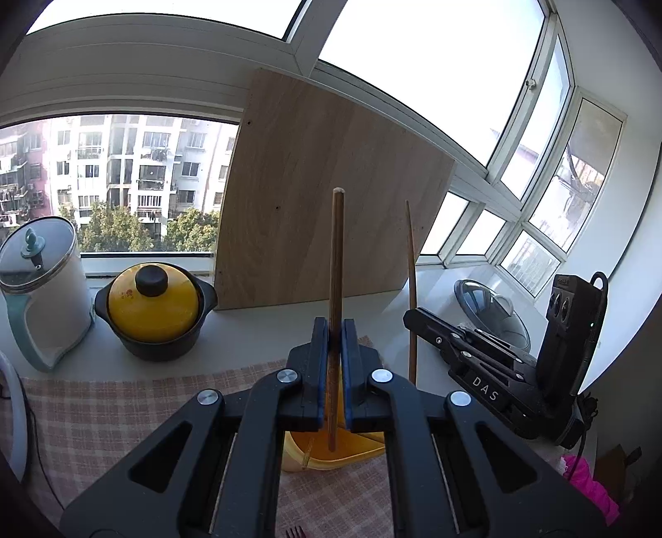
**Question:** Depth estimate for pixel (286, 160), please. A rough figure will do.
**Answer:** 36 centimetres.

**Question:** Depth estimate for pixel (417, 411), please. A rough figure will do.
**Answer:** 6 centimetres.

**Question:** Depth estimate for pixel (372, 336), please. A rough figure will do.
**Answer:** 55 centimetres.

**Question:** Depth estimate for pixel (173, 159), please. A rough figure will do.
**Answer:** 36 centimetres.

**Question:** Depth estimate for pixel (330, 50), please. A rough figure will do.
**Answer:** 36 centimetres.

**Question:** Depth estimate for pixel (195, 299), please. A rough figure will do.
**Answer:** 34 centimetres.

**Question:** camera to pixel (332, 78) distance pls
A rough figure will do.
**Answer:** 38 centimetres from the camera.

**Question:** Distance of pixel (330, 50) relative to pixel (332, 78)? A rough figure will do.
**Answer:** Around 6 centimetres.

